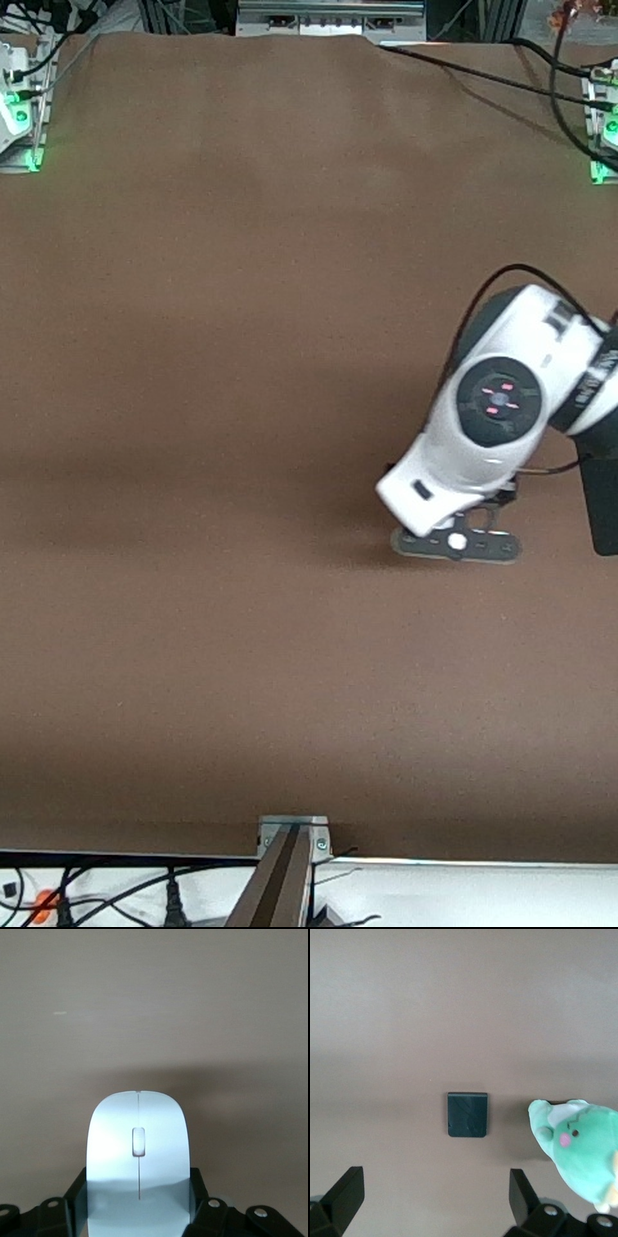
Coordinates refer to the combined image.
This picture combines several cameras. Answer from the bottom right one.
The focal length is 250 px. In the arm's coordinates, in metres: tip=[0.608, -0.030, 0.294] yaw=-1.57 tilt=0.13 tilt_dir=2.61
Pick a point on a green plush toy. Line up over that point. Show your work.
Green plush toy: pixel (595, 1153)
Where the gripper would land: (458, 1080)
Offset right in the image ≈ 0.164 m
Offset up in the image ≈ -0.048 m
Image right, in the arm's axes = (cos(yaw), sin(yaw)) = (cos(-1.57), sin(-1.57)) = (0.001, -1.000)
Image up, in the arm's axes = (-sin(yaw), cos(yaw)) = (1.000, 0.001)
Move = offset right × image right + offset up × image up = 0.164 × (0.001, -1.000) + (-0.048) × (1.000, 0.001) = (-0.048, -0.164) m
Goal = tip + move = (0.608, -0.030) + (-0.048, -0.164) = (0.560, -0.194) m
Length of the move = √((-0.048)² + (-0.164)²) = 0.171 m
Lined up already (within 0.02 m)? 0.171 ≥ 0.02, so no
